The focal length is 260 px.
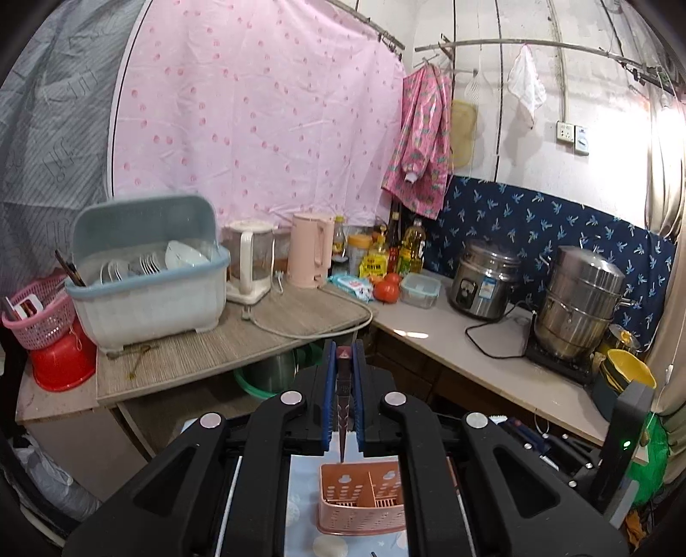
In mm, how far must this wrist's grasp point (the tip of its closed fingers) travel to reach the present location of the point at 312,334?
542

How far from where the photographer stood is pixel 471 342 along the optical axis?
0.743 meters

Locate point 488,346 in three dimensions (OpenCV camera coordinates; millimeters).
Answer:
(460, 217, 731)

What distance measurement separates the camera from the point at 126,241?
0.530 metres

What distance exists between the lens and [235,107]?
0.618 meters

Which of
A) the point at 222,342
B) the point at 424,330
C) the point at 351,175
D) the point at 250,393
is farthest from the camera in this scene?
the point at 351,175

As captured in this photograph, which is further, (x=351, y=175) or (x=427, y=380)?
(x=351, y=175)

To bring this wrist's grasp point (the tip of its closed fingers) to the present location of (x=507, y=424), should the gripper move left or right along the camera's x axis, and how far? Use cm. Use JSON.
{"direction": "right", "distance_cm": 16.0}

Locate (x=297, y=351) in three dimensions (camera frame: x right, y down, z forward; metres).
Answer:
(-0.155, 0.246, 0.850)

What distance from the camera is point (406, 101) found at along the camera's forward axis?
105.5 centimetres

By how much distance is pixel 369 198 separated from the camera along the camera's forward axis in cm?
121.1

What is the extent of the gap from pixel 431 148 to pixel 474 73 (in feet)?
1.933

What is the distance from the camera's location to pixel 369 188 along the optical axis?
1.191 meters

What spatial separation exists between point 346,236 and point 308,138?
0.453m

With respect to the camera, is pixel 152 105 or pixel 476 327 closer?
pixel 152 105

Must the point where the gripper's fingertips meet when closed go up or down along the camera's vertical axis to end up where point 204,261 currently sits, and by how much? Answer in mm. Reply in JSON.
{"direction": "up", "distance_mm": 78}

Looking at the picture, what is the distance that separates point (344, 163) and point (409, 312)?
2.158 feet

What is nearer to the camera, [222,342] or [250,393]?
[222,342]

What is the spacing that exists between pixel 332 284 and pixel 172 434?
2.552 ft

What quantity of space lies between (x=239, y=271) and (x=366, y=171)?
764 mm

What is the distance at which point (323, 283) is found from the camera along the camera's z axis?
946 millimetres

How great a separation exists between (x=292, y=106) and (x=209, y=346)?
0.787m

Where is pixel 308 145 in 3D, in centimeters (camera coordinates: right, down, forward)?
(-13.0, -48.1, 86.9)

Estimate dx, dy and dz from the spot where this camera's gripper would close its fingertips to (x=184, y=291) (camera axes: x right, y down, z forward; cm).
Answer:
(-33.8, -0.8, 35.6)

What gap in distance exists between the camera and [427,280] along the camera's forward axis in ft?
3.354

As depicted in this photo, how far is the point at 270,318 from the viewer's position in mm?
698

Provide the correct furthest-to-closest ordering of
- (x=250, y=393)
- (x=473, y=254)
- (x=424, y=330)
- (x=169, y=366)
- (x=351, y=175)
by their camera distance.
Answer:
(x=351, y=175) → (x=473, y=254) → (x=424, y=330) → (x=250, y=393) → (x=169, y=366)
